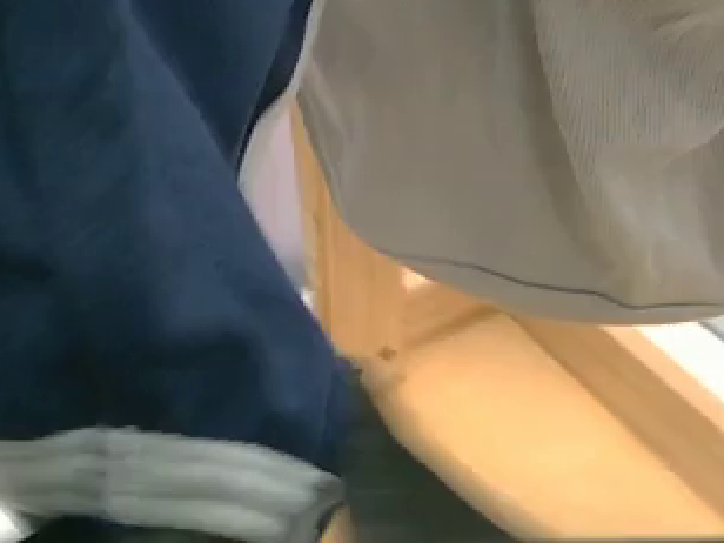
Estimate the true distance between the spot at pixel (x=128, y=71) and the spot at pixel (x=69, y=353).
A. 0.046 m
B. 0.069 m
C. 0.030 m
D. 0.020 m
C.

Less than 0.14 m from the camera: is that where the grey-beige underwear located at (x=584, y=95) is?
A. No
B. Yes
A.

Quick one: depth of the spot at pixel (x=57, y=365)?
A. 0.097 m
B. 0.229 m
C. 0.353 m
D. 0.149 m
A.

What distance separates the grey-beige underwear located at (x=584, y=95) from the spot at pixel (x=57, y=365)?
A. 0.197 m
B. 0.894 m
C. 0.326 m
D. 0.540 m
A.

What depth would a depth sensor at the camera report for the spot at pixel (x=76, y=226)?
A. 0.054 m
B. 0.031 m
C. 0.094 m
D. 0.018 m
C.

